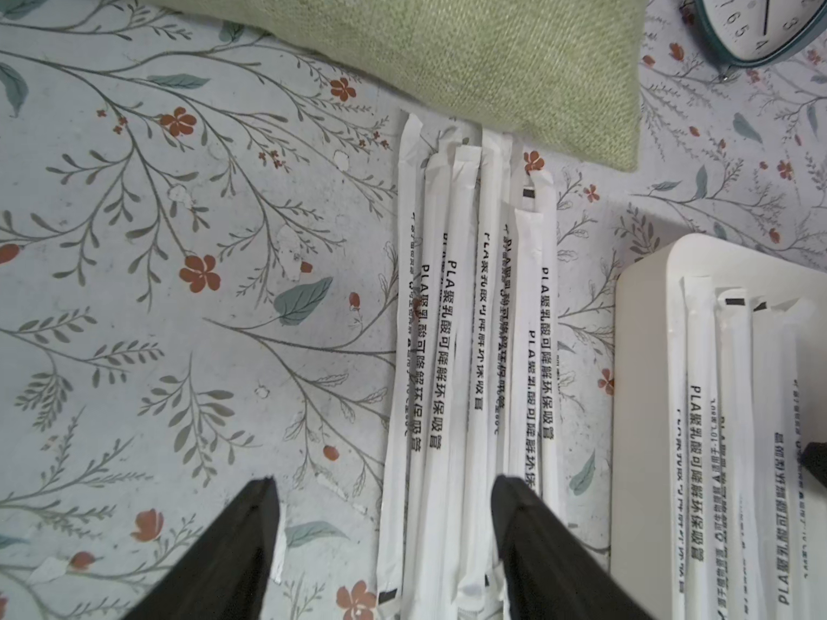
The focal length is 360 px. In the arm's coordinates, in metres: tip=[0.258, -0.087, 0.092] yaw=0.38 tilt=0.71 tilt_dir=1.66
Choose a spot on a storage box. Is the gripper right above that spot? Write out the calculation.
Storage box: pixel (649, 286)
Going straight down, the gripper lands at: (353, 440)
Gap right in the picture ≈ 0.161 m
Gap up in the picture ≈ 0.074 m
Picture right, in the arm's axes = (cos(yaw), sin(yaw)) = (cos(0.38), sin(0.38)) = (0.929, 0.371)
Picture up, in the arm's axes = (-sin(yaw), cos(yaw)) = (-0.371, 0.929)
Move = gap right × picture right + gap up × picture up = 0.161 × (0.929, 0.371) + 0.074 × (-0.371, 0.929) = (0.122, 0.128) m
New position = tip + move = (0.258, -0.087) + (0.122, 0.128) = (0.380, 0.041) m
Distance to move = √(0.122² + 0.128²) = 0.177 m
Lined up (within 0.02 m)? 0.177 ≥ 0.02, so no
